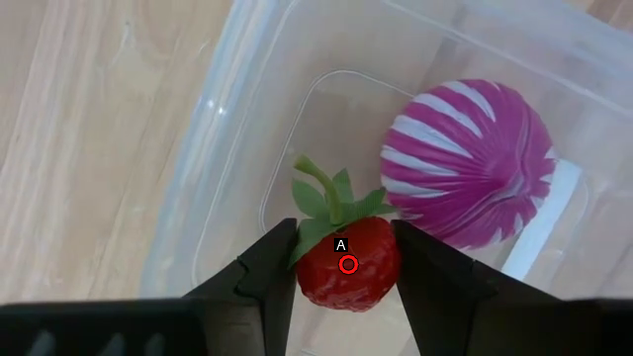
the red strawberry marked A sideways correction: Left 0.1 inches.
